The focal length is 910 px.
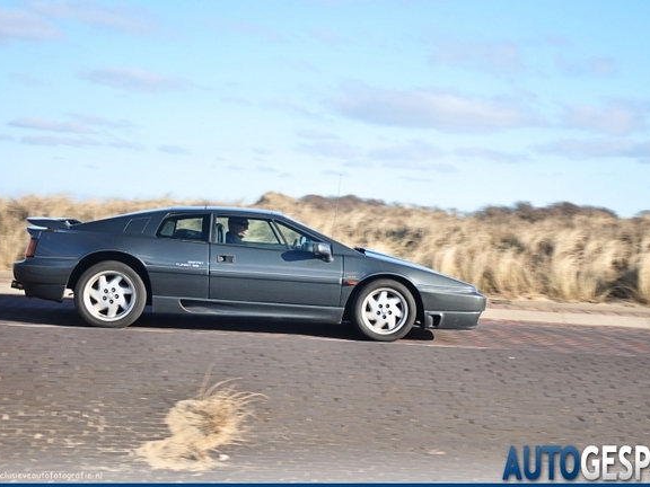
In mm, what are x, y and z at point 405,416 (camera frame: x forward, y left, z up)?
(7037, -624, -1339)

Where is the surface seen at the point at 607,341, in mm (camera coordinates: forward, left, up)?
(10589, -3290, -1136)

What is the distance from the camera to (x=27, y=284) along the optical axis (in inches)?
372

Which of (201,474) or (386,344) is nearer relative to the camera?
(201,474)

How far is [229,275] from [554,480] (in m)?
4.32

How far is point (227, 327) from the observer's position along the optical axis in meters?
9.94

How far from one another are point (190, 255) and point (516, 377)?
140 inches

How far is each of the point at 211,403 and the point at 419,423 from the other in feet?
5.20

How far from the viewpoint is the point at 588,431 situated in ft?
23.0

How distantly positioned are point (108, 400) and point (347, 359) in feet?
7.63

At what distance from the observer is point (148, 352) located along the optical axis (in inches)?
317

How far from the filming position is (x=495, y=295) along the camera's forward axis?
49.5 feet

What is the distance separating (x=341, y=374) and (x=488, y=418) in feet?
4.42

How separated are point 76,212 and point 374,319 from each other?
1599cm

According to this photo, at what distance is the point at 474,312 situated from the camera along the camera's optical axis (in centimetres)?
967

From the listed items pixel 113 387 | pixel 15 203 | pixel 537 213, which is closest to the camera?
pixel 113 387

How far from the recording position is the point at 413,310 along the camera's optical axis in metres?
9.46

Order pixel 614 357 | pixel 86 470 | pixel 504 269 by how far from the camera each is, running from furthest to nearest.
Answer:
pixel 504 269, pixel 614 357, pixel 86 470

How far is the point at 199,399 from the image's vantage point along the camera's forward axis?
6.91 meters

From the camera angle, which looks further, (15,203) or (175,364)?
(15,203)

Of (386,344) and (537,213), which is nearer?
(386,344)

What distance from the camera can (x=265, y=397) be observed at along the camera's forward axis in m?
7.13

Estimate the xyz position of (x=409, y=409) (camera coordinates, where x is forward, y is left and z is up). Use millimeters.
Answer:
(7158, -661, -1308)
